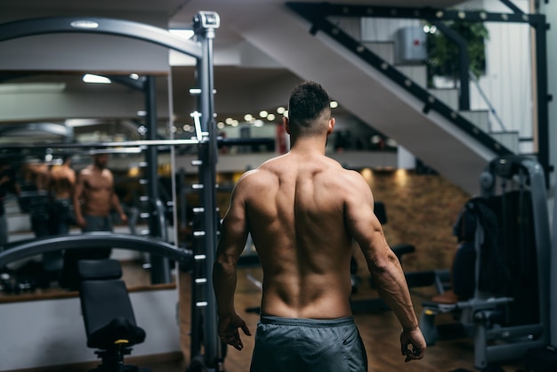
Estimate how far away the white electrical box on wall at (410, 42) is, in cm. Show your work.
Opposite edges: (410, 26), (410, 64)
True size: about 31.2 cm
Apparent size = 64 - 26 = 38 px
Focal length: about 710 px
Depth = focal length * true size / apparent size = 710 * 31.2 / 38 = 582.9 cm
